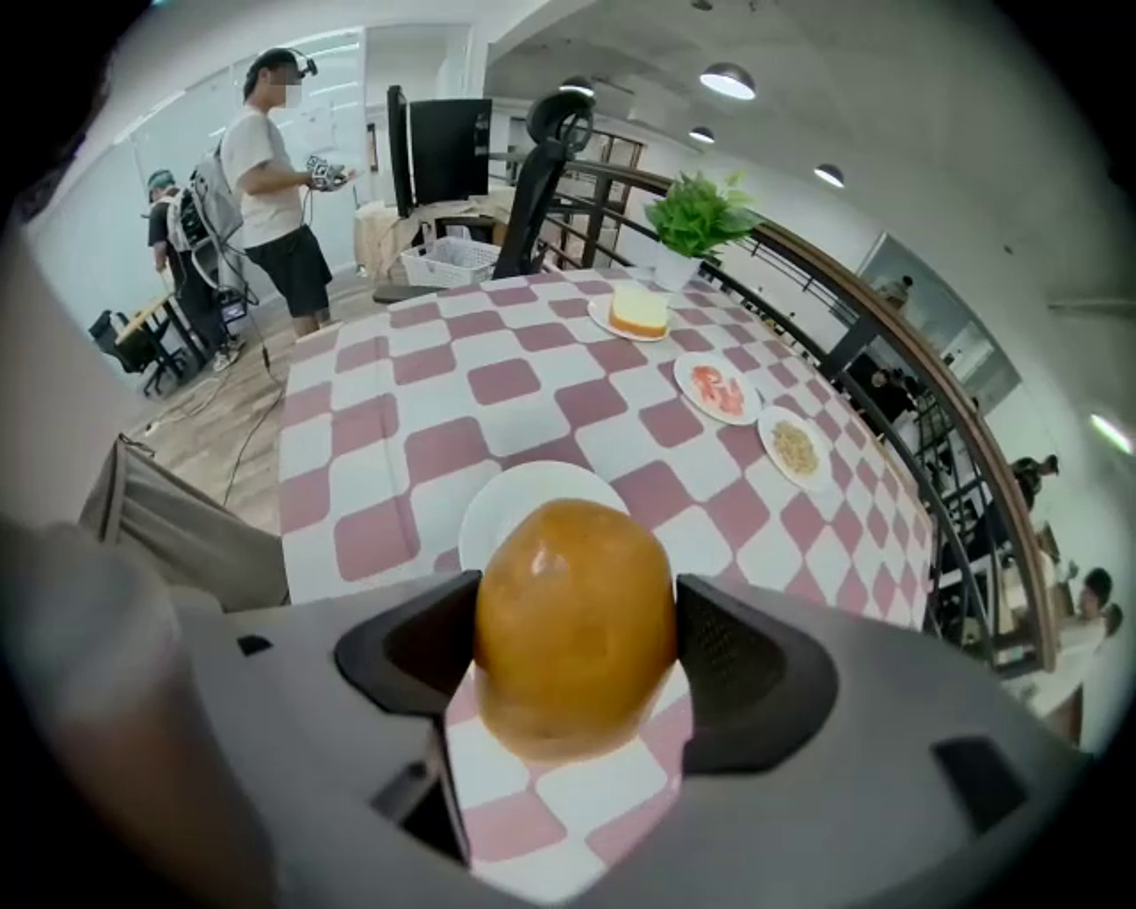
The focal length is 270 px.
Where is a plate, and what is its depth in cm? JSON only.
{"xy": [513, 501], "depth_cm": 23.5}
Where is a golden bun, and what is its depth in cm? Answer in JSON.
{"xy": [574, 604], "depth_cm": 6.3}
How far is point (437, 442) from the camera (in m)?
0.261
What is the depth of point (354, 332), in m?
0.334
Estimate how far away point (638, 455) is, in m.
0.292
